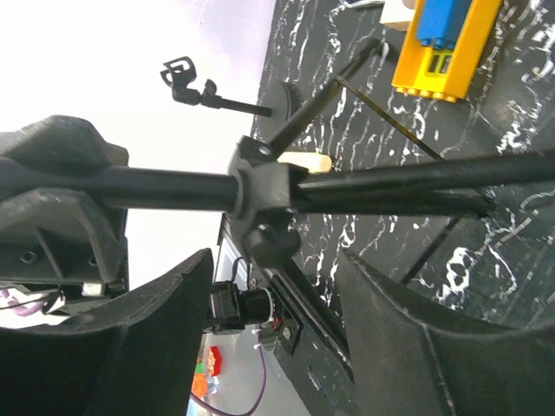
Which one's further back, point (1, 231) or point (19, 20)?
point (19, 20)

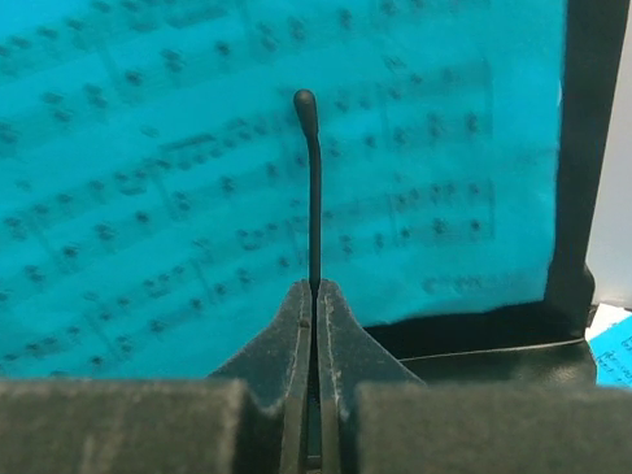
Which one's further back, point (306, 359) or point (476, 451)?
point (306, 359)

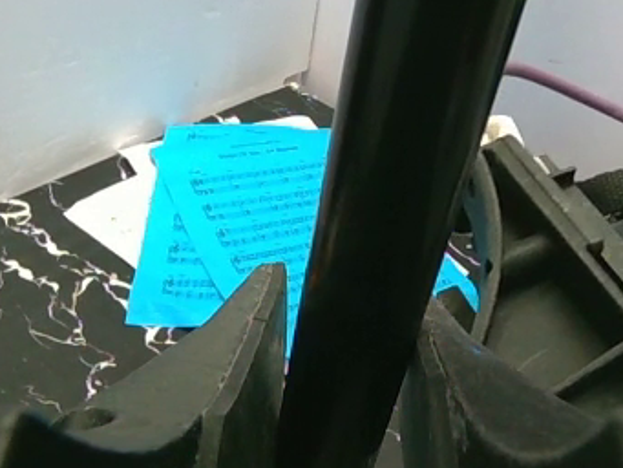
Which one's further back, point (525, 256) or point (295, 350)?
point (525, 256)

